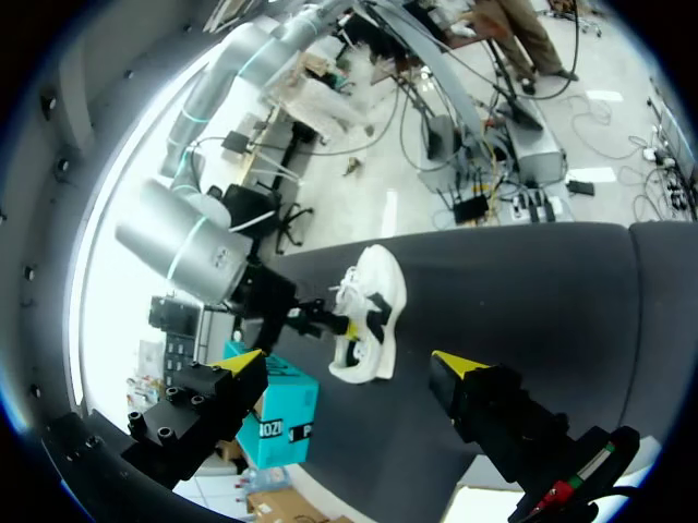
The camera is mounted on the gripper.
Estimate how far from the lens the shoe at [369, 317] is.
Estimated at 40.8 cm.
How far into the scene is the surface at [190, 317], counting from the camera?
It's roughly 215.3 cm from the lens.
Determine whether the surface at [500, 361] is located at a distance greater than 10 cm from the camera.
Yes.
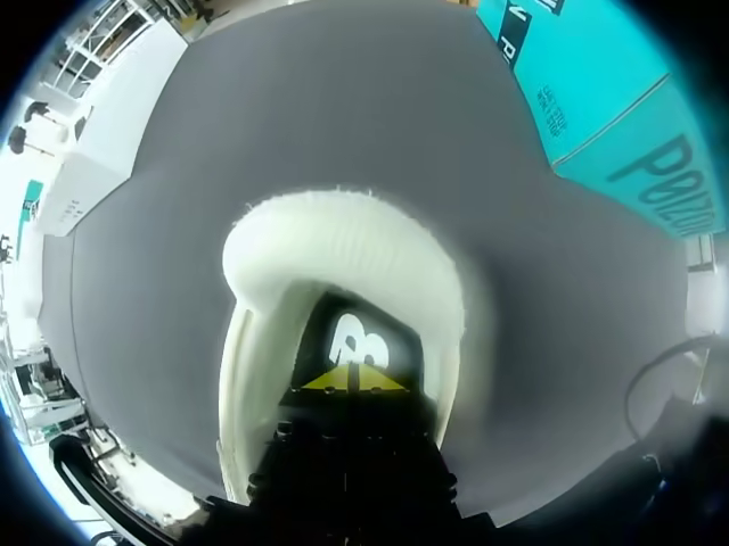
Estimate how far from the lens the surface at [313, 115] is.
Estimated at 15.2 cm.
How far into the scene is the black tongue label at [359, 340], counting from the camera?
It's roughly 8.8 cm from the lens.
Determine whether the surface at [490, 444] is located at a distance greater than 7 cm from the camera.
Yes.
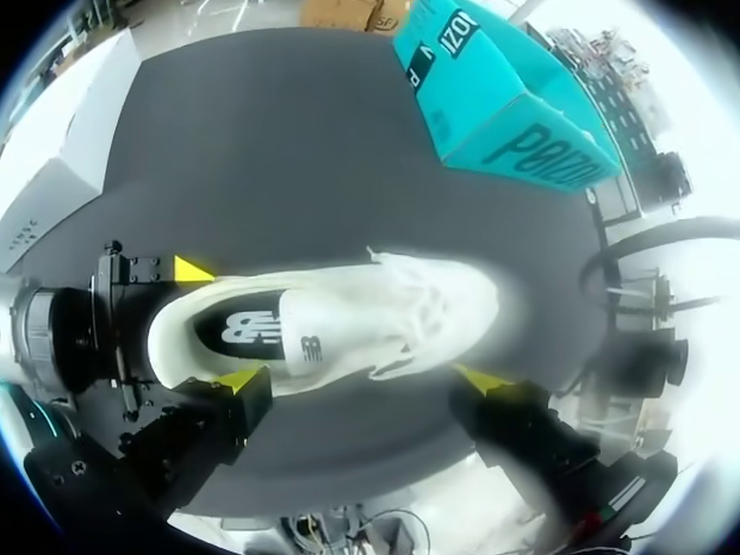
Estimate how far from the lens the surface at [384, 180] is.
Estimated at 26.2 cm.
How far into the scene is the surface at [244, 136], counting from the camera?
It's roughly 22.0 cm from the lens.
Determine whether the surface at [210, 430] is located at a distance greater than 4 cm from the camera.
Yes.
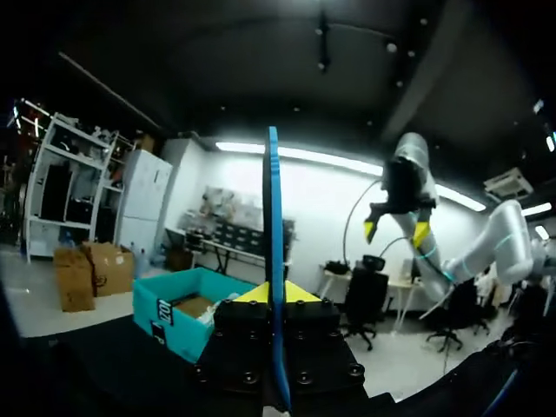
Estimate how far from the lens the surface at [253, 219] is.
Estimated at 294.1 cm.
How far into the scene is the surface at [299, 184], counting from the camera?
It's roughly 326.2 cm from the lens.
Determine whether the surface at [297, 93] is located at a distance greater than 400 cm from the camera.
No.
